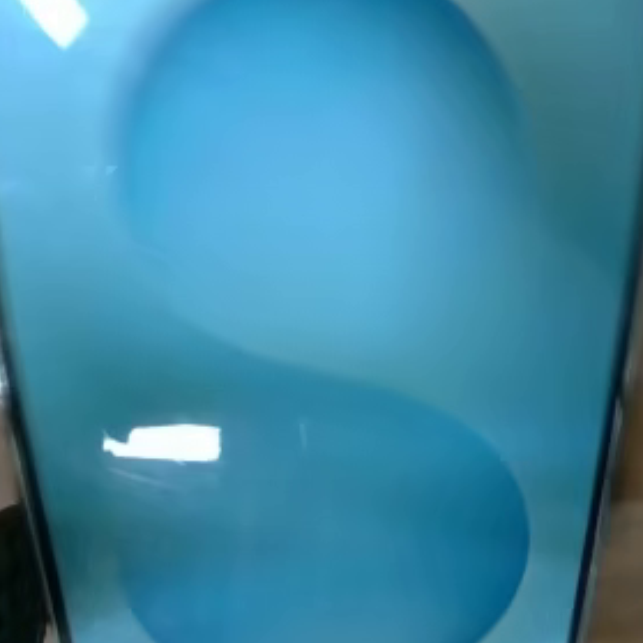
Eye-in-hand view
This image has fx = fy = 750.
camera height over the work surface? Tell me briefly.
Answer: The camera is at 0.08m.
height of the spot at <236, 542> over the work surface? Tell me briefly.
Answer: It's 0.00m up.
